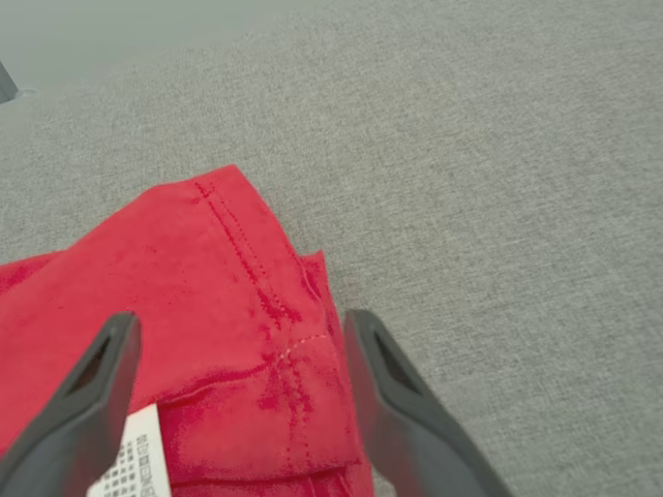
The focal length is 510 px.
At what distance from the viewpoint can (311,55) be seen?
0.298 meters

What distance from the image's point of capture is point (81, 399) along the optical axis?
0.246 feet

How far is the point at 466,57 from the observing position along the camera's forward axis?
27.3cm

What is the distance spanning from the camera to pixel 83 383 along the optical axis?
0.262ft

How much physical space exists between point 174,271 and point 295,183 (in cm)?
7.0

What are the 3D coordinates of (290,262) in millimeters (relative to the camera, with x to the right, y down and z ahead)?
(-14, 5, 172)

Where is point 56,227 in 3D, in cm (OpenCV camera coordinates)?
(-12.5, -1.0, 21.7)

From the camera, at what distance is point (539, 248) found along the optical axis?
0.190m

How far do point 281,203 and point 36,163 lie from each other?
146 millimetres

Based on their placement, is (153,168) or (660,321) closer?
(660,321)

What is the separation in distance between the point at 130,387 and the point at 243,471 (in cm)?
5.4

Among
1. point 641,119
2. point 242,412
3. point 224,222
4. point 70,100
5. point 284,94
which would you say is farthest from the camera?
point 70,100

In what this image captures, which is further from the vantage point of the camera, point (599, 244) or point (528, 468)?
point (599, 244)

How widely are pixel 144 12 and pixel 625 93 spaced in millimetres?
538

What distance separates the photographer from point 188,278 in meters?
0.174

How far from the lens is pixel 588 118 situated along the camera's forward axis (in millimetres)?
234

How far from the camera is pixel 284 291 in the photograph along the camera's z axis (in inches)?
6.44

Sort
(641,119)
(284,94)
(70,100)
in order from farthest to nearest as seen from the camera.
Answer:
(70,100) > (284,94) > (641,119)

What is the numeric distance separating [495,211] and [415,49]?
0.123 metres

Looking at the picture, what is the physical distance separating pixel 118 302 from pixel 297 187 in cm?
8.9

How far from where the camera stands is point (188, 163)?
23.8 cm

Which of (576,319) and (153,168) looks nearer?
(576,319)

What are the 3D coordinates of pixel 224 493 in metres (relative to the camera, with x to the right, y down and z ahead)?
(-0.028, 0.067, 0.133)
